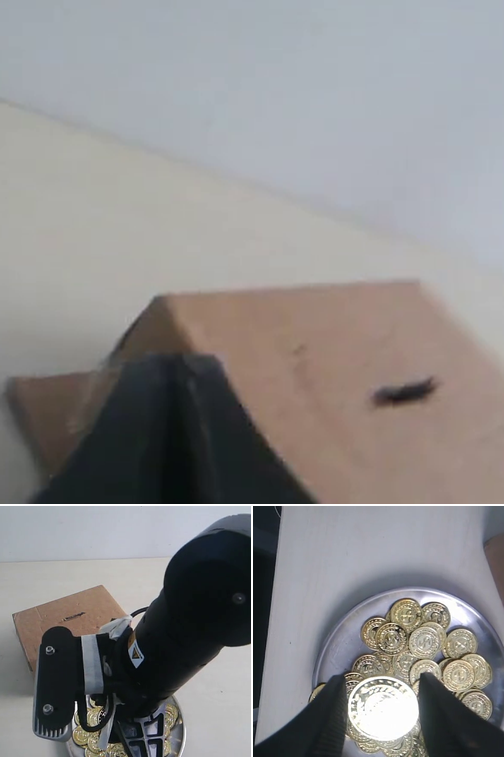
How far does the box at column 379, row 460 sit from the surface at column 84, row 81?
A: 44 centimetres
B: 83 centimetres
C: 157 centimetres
A: 44 centimetres
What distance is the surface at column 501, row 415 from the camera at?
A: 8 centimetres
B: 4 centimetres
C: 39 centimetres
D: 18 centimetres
C: 39 centimetres
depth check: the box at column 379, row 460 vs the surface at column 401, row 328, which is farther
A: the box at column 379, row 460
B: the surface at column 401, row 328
B: the surface at column 401, row 328
